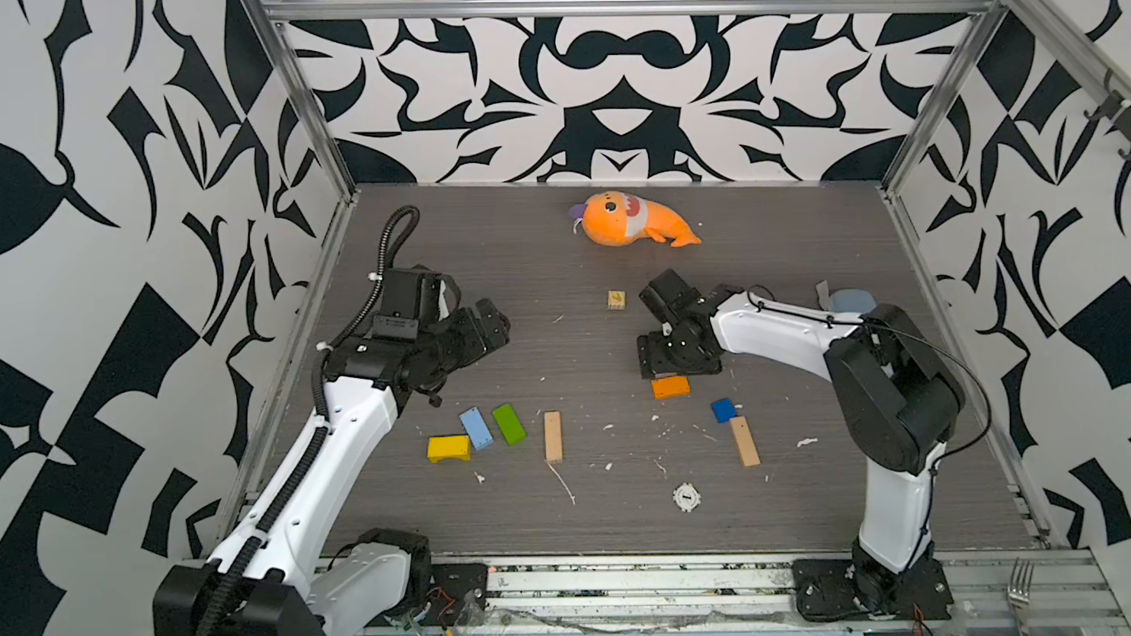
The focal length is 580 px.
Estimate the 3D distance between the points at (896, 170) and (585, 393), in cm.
82.3
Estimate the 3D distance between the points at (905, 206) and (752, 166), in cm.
35.2
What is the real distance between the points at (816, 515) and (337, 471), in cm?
65.8
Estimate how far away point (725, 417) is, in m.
0.906
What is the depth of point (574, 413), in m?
0.914
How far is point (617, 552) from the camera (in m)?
0.789
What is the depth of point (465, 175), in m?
1.261
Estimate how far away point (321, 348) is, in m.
0.583
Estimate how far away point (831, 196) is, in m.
1.263
